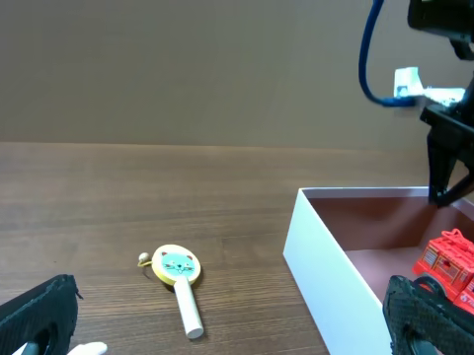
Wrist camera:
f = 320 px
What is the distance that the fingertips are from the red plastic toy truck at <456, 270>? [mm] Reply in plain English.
Distance from the fingertips to the red plastic toy truck at <456, 270>: 292 millimetres.

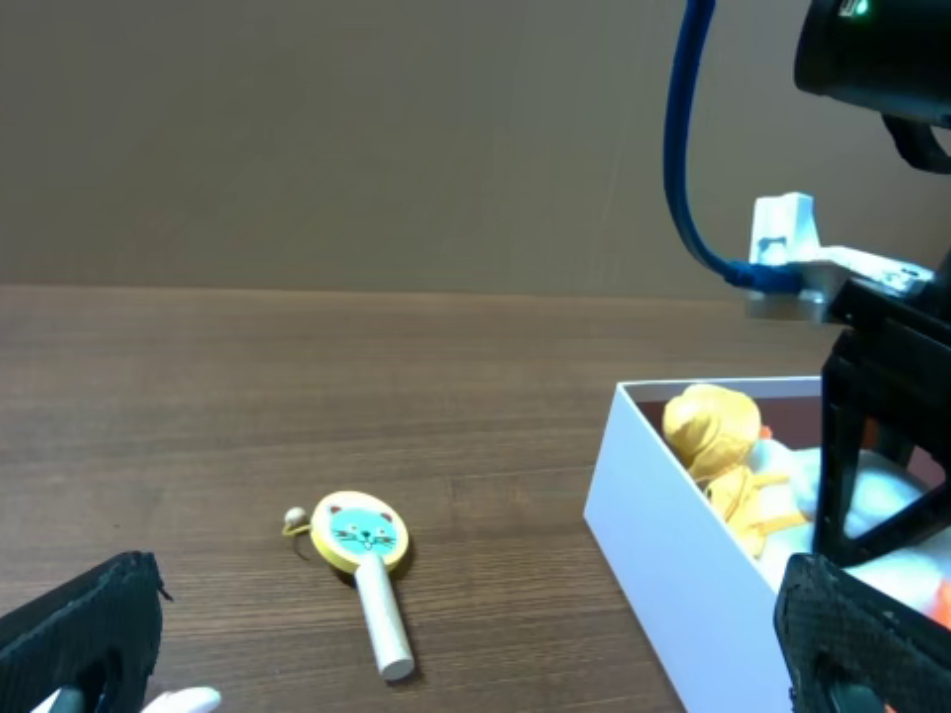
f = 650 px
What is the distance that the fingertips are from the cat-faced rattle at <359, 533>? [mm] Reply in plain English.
Distance from the fingertips to the cat-faced rattle at <359, 533>: 231 millimetres.

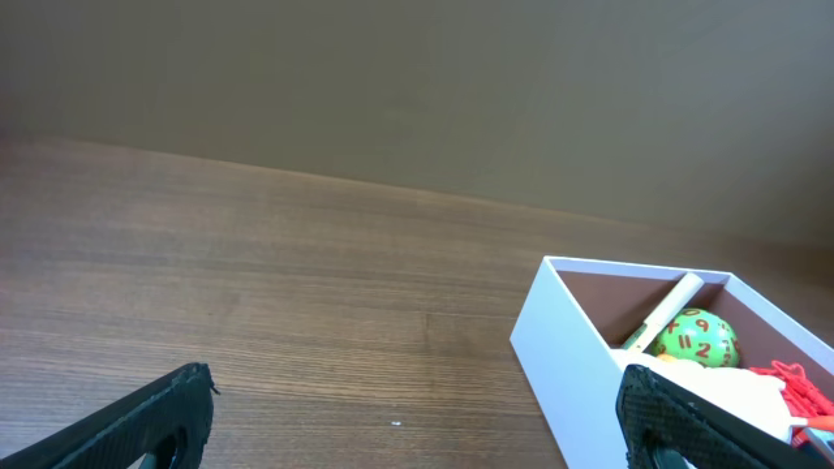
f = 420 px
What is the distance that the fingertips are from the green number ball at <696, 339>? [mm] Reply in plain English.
Distance from the fingertips to the green number ball at <696, 339>: 341 millimetres.

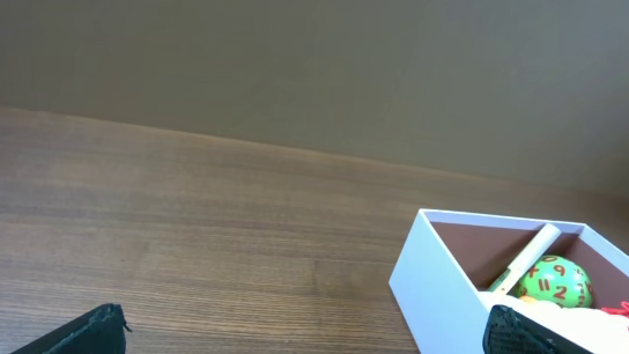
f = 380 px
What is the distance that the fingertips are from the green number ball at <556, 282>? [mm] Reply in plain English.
Distance from the fingertips to the green number ball at <556, 282>: 341 millimetres.

